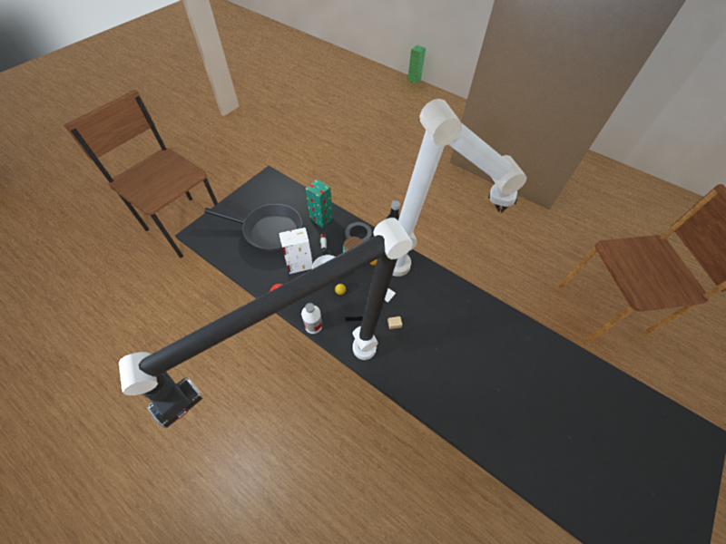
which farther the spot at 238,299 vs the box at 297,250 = spot at 238,299
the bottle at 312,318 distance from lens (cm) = 119
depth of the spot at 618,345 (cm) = 218
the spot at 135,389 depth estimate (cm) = 73
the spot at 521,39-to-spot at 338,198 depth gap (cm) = 68
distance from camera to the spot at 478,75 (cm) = 241
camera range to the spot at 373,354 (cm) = 122
